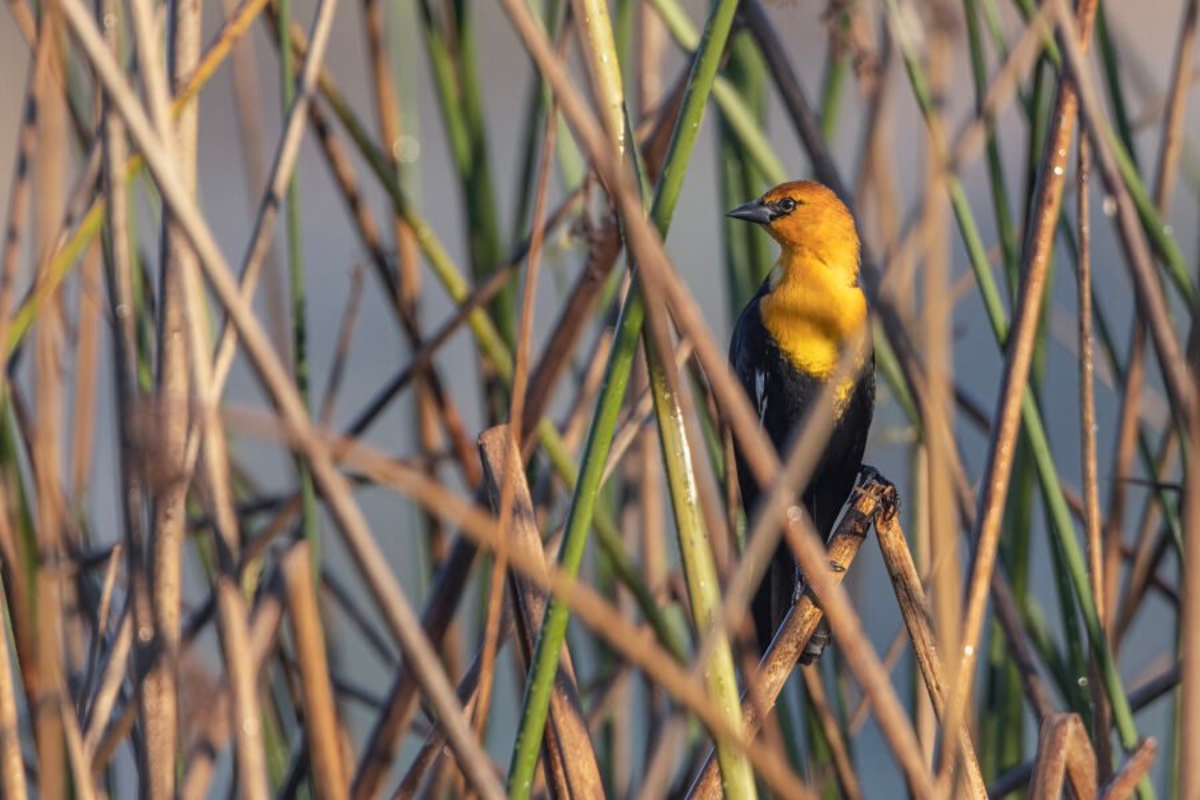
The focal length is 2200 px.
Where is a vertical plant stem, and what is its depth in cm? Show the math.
Position in the image: (1092, 458)
Opposite edges: (1082, 138), (1103, 778)
Apparent span = √((1103 − 1082)² + (778 − 138)²) = 640 px
Actual span ≈ 24.7 cm
Distance from the camera = focal length × actual span ÷ apparent span = 2200 × 24.7 ÷ 640 = 84.9 cm
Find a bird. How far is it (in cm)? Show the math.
Position in the image: (804, 364)
Opposite edges: (804, 660), (808, 184)
Apparent span = √((808 − 804)² + (660 − 184)²) = 476 px
Actual span ≈ 22.4 cm
Distance from the camera = focal length × actual span ÷ apparent span = 2200 × 22.4 ÷ 476 = 103.5 cm
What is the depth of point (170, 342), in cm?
78.0
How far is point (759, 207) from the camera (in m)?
0.977
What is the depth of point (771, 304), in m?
1.036
